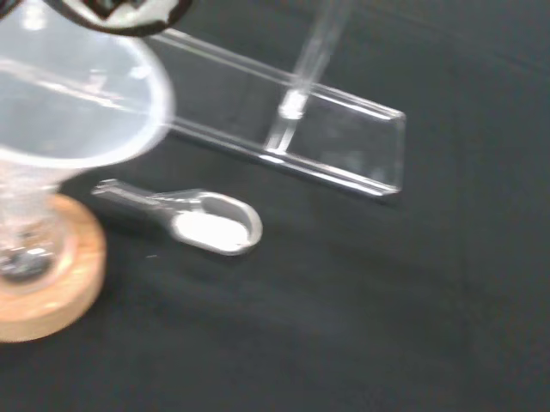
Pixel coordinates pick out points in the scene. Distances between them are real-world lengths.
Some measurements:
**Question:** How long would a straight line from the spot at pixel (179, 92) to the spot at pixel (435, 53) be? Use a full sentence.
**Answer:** The direct distance between the spot at pixel (179, 92) and the spot at pixel (435, 53) works out to 28.1 cm.

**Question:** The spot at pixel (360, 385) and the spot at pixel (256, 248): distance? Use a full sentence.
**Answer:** The real-world distance between the spot at pixel (360, 385) and the spot at pixel (256, 248) is approximately 10.8 cm.

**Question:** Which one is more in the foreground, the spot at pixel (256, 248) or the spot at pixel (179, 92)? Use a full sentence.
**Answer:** Between the spot at pixel (256, 248) and the spot at pixel (179, 92), the one that comes first in depth is the spot at pixel (256, 248).

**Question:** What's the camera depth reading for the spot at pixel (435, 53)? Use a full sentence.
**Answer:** Along the camera's viewing axis, the spot at pixel (435, 53) is 54.6 cm out.

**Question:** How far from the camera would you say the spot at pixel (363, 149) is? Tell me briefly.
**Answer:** The depth of the spot at pixel (363, 149) is 43.7 cm.

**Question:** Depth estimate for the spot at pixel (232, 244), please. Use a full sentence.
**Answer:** The distance between the lens and the spot at pixel (232, 244) is 34.3 cm.

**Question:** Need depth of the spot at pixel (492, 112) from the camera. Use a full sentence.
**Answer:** Measured from the camera, the spot at pixel (492, 112) is 51.6 cm away.

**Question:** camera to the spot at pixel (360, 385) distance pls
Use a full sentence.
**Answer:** From the viewpoint of this photo, the spot at pixel (360, 385) is 31.9 cm away.

